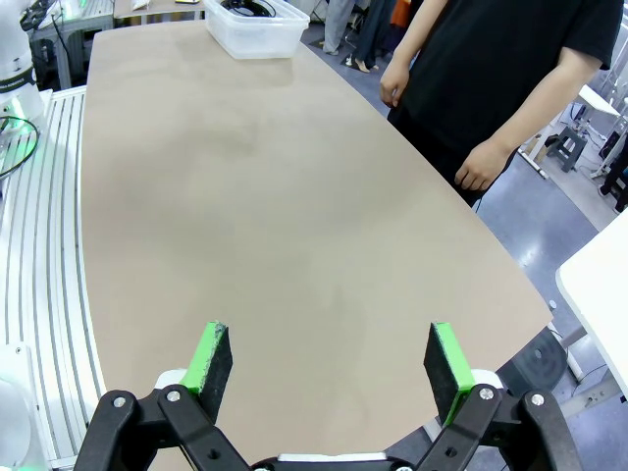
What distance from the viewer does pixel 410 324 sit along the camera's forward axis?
16.36 inches

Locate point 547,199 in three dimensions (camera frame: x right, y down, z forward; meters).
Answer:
(1.926, -0.364, 2.505)

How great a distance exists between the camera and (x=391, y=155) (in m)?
0.638

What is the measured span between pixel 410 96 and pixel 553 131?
10.559ft

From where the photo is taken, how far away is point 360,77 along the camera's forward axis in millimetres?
3126

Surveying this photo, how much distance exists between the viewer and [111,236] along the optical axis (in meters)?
0.394

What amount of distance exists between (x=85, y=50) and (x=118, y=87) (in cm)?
241.2

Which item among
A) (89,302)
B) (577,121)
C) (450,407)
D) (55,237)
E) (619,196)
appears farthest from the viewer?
(577,121)

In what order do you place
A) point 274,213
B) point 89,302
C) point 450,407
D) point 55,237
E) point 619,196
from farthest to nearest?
point 619,196, point 55,237, point 274,213, point 89,302, point 450,407

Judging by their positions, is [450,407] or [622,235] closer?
[450,407]

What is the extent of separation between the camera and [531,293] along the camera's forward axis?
0.496 metres

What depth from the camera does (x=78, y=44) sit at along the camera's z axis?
1735mm

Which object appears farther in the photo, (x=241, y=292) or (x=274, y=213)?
(x=274, y=213)

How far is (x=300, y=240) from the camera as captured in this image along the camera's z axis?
459mm

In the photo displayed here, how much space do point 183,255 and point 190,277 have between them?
3.3 centimetres

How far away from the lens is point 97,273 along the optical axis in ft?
1.183

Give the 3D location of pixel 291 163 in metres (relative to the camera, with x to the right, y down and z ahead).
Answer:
(-0.037, -0.127, 0.556)

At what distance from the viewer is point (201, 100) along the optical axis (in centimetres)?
62.5

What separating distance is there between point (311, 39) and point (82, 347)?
3.897m

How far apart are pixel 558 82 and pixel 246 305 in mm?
731

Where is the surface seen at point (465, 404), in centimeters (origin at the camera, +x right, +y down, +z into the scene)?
(4.0, 4.4, 8.3)

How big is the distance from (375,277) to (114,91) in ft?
2.032

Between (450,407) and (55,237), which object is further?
(55,237)
